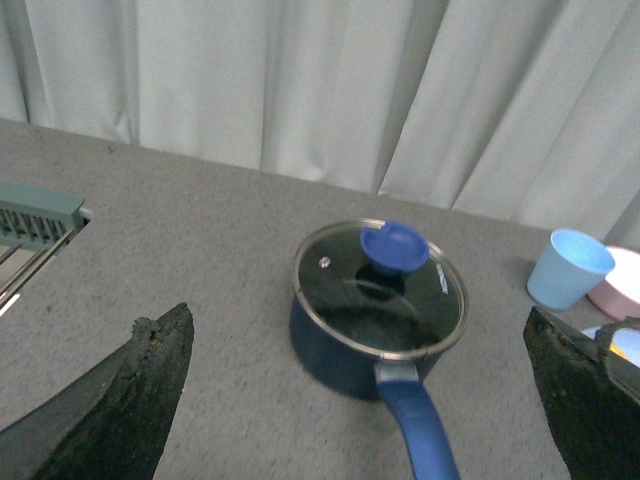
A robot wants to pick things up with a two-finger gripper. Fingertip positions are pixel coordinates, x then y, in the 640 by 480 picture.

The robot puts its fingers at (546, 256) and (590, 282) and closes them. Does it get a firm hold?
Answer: No

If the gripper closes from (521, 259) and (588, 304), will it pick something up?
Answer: No

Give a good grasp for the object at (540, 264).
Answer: [[535, 248], [605, 288]]

